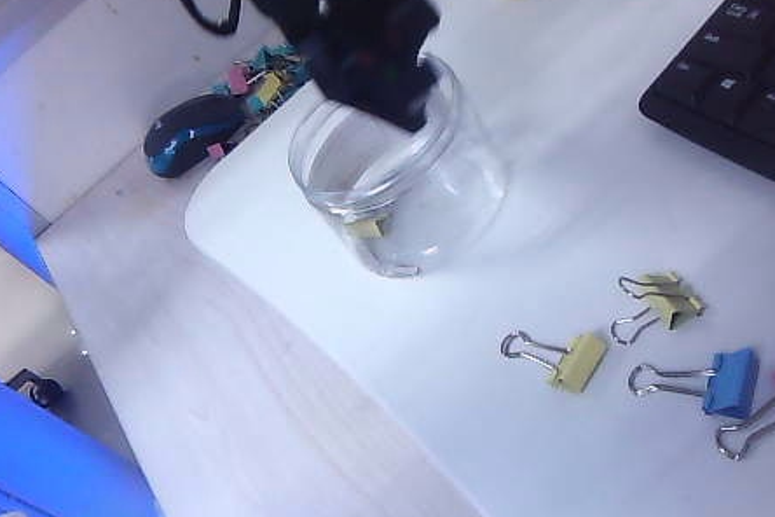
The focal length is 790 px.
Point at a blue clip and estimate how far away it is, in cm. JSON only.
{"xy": [733, 374], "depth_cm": 30.9}
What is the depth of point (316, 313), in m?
0.454
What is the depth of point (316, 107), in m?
0.429
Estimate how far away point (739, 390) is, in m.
0.304
